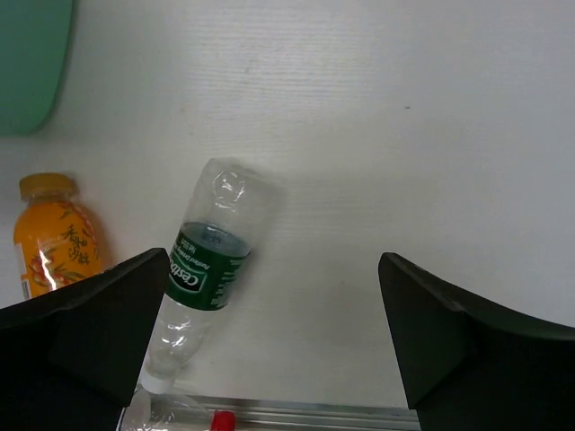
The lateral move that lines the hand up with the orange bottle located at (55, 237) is 19 cm to the left.
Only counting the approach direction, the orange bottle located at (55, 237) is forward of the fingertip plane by 9 cm.
